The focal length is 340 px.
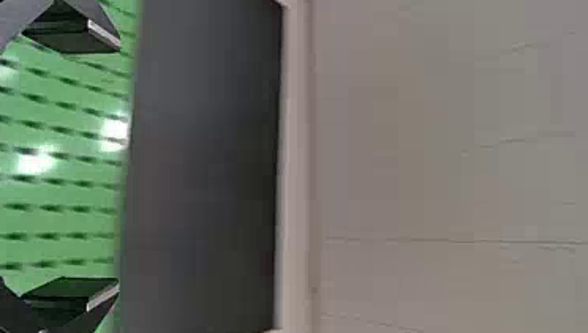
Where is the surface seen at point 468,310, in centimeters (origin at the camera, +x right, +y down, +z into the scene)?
(52.7, 43.5, 104.6)

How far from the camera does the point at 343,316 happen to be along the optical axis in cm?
128.6

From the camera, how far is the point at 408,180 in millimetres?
1209

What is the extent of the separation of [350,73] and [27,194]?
117.4 centimetres

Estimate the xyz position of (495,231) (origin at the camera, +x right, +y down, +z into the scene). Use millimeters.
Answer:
(598, 193, 1034)

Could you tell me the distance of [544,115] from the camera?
3.282 ft

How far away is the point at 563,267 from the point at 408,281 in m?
0.42

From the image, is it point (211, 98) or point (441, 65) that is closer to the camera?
point (211, 98)

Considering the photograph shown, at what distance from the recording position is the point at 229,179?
1.04 m

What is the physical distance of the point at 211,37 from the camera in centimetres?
101.3

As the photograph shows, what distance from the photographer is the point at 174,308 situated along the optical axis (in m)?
0.84

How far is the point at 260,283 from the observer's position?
1.10 m

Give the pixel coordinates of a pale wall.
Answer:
[449,169]

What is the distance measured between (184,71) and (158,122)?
0.17 metres

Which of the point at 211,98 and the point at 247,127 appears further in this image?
the point at 247,127

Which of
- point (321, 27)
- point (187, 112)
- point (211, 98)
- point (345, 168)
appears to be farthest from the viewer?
point (321, 27)

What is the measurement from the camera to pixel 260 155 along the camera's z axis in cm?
114.7

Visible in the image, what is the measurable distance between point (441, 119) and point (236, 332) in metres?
0.95
